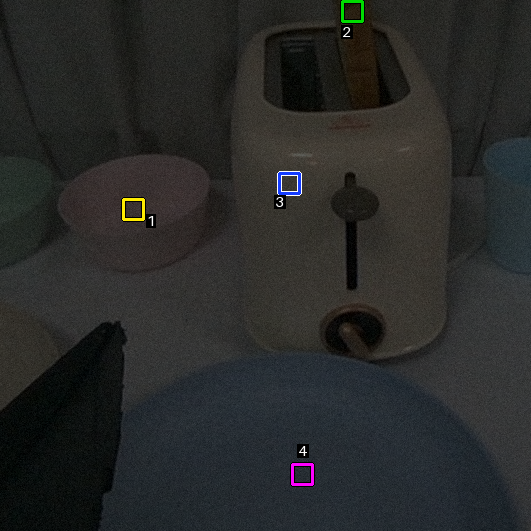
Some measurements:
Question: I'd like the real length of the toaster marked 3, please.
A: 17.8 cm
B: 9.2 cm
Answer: A

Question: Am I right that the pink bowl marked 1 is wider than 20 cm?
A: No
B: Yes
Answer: A

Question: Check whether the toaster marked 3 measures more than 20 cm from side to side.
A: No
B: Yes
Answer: A

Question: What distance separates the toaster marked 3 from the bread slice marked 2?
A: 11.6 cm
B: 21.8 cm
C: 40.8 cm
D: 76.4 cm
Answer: A

